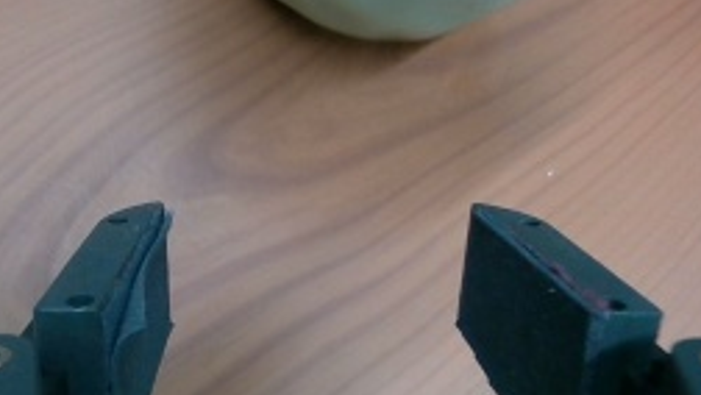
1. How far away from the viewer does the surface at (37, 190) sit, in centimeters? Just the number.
14.9
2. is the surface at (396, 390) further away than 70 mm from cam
yes
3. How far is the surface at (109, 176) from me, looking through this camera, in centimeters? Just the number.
15.6
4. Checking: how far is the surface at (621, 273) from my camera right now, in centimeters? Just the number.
19.4
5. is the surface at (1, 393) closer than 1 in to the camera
no
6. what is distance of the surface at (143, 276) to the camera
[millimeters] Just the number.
82
